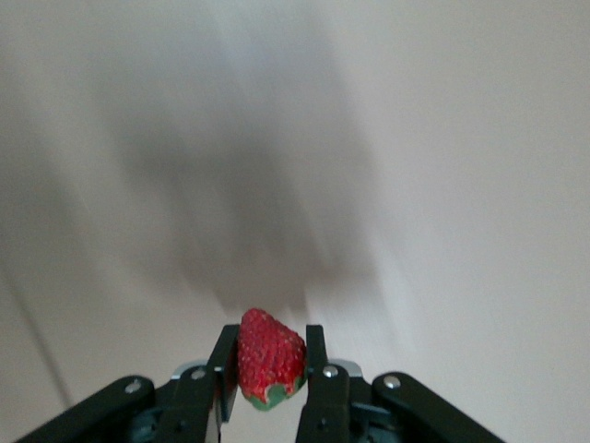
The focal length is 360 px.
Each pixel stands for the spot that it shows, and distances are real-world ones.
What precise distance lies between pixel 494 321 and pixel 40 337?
24.3 centimetres

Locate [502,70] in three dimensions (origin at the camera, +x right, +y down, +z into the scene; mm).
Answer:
(105, -78, 180)

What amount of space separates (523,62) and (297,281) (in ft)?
0.53

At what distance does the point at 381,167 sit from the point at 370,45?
0.06 m

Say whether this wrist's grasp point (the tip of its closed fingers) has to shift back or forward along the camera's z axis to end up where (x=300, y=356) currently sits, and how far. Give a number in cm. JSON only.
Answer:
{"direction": "back", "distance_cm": 2.8}

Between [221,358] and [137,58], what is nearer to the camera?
[221,358]

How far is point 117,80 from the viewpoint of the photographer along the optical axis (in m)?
0.19

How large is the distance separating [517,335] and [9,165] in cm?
28.3

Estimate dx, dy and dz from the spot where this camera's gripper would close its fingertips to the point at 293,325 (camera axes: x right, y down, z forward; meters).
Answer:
(0.009, -0.005, 0.026)

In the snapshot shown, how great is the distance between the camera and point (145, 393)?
0.11m

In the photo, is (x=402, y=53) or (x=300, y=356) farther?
(x=402, y=53)

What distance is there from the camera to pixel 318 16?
7.12 inches

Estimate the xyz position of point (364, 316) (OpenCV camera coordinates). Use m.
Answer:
(0.035, 0.049, 0.188)

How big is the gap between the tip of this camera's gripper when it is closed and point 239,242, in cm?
5.8

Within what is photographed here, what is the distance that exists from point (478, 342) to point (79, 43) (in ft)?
0.86

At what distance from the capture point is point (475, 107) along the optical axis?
18.2 cm

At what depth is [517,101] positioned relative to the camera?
181 mm

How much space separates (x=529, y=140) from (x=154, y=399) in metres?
0.20

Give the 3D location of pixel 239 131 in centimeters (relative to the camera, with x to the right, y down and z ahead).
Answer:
(-3.0, -4.7, 18.4)

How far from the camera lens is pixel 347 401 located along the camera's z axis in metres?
0.10

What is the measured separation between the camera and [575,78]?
7.08 inches

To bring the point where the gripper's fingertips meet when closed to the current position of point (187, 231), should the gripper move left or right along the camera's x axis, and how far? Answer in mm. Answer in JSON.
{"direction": "left", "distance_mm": 47}

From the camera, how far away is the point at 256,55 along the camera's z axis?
182 millimetres

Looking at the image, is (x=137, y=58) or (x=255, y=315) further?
(x=137, y=58)

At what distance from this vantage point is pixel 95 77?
0.603 ft
